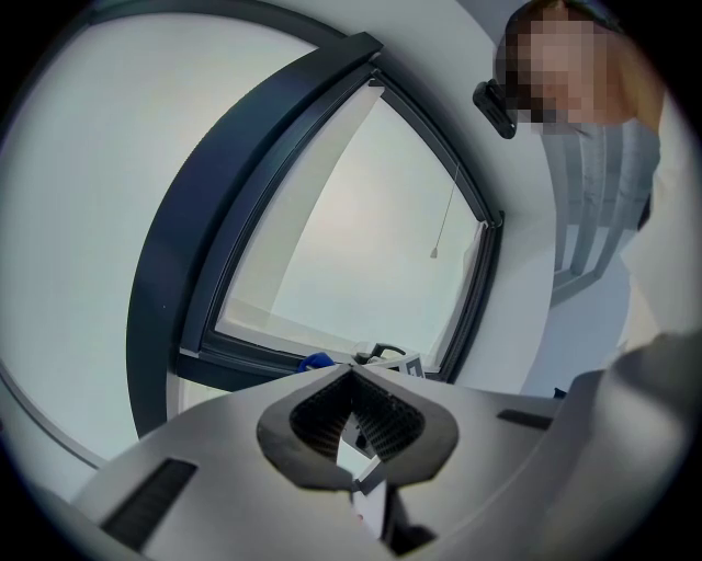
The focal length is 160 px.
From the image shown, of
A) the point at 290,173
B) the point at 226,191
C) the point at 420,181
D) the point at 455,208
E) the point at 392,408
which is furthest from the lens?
the point at 455,208

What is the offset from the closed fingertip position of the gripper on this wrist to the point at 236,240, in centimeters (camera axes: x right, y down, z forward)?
(-16.8, -11.1, 9.5)

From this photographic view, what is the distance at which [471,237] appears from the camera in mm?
641

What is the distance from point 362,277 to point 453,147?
1.739ft

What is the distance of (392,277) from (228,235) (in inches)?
15.27

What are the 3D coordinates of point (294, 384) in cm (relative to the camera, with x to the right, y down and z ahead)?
(-3.0, 5.7, 8.0)

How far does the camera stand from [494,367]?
469 mm

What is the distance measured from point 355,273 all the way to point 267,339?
9.67 inches

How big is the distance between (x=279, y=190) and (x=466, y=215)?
73.1cm

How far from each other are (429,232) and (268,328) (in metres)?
0.533

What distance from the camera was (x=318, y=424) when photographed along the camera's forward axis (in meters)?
0.070

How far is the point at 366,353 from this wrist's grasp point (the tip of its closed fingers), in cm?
35.7

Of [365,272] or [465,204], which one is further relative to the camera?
[465,204]

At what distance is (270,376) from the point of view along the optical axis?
0.255 metres

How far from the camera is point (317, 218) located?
33.7 cm

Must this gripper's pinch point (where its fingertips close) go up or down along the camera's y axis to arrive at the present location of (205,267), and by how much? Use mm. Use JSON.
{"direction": "up", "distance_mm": 72}

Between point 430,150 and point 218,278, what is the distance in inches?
27.91

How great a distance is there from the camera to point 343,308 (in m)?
0.399

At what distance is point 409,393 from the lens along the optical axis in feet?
0.224

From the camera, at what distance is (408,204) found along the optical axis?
1.459 feet

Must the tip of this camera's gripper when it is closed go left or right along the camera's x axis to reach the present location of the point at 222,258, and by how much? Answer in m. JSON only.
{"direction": "left", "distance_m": 0.186}

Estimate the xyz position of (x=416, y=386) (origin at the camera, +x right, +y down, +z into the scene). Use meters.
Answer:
(0.035, 0.055, 0.075)

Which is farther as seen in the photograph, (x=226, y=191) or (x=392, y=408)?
(x=226, y=191)

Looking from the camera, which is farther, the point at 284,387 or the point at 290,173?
the point at 290,173

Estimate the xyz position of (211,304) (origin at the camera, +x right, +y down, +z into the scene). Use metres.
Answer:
(-0.207, 0.034, 0.205)

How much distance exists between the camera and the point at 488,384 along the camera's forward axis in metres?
0.457

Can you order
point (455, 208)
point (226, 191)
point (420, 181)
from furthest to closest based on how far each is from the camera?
point (455, 208) > point (420, 181) > point (226, 191)
